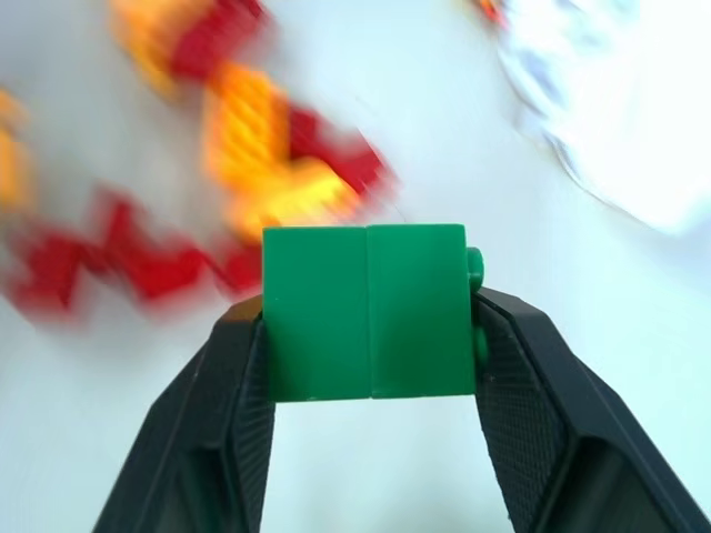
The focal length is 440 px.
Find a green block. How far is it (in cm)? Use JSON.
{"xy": [361, 310], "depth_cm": 8.4}
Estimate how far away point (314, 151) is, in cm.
20.6
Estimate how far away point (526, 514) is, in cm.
6.9
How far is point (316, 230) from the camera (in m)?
0.086
